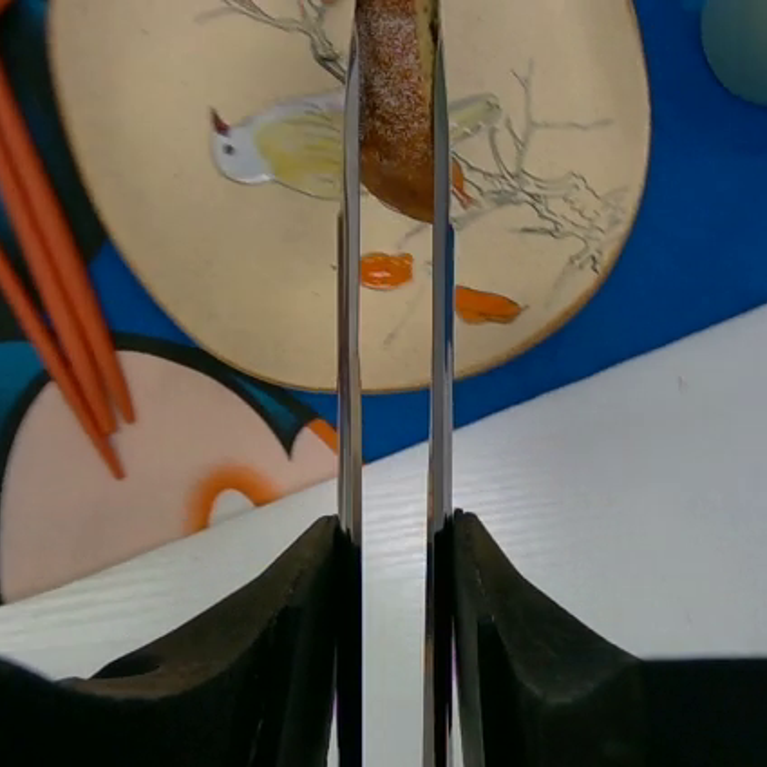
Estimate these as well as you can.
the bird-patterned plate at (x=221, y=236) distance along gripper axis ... 12.8 centimeters
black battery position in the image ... black battery not visible
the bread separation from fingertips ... 8.7 centimeters
